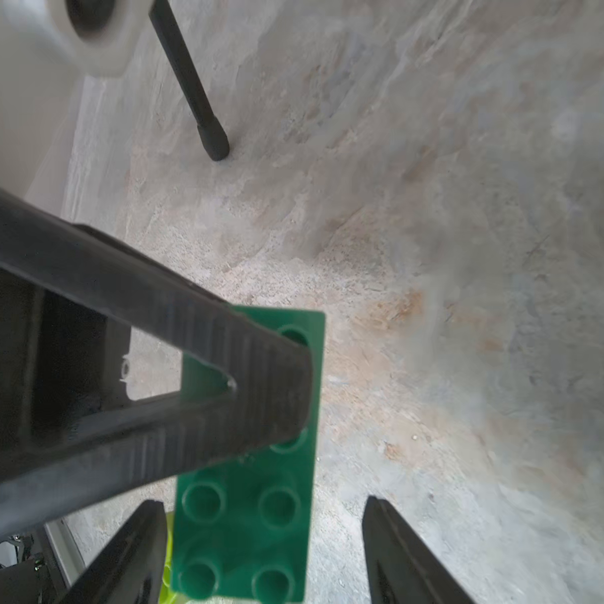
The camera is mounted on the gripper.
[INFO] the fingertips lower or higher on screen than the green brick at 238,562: higher
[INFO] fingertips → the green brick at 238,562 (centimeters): 1.5
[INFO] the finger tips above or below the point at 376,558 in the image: above
